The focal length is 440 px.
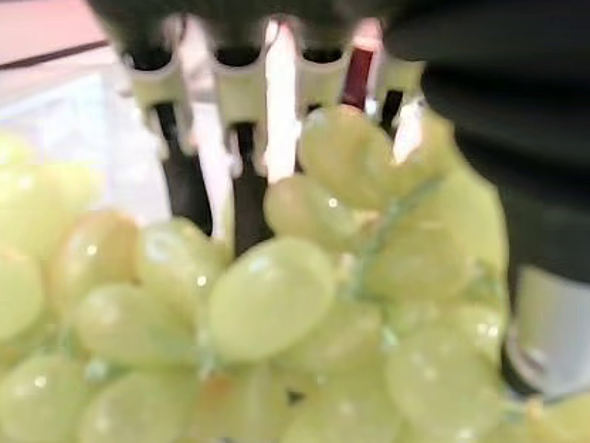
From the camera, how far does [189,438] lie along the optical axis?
0.10 meters

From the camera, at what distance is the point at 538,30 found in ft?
0.15

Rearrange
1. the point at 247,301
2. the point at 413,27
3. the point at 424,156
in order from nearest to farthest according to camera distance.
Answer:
the point at 413,27 → the point at 247,301 → the point at 424,156

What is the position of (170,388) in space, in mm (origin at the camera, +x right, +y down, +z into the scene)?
(-29, 39, 98)

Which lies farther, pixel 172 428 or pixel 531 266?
pixel 172 428

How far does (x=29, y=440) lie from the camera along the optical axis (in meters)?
0.09

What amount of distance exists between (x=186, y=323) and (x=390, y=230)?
55 mm

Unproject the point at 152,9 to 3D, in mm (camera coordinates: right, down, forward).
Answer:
(-26, -39, 84)

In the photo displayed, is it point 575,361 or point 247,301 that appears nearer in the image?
point 575,361

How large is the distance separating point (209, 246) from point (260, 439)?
0.156 ft

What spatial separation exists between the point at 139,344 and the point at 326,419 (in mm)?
46

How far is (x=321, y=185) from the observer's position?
0.390ft

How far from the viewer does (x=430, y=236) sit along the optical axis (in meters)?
0.11

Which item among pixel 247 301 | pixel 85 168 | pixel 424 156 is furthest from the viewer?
pixel 85 168

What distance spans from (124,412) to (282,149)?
0.934 ft

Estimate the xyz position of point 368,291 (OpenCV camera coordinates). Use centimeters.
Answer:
(1.8, 1.7, 10.5)

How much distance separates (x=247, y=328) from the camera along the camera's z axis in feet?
0.30

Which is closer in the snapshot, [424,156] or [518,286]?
[518,286]

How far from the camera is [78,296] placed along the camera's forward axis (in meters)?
0.11

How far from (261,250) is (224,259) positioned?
0.051 feet

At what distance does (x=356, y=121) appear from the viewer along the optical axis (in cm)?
12.4

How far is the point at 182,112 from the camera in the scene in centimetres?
12.7
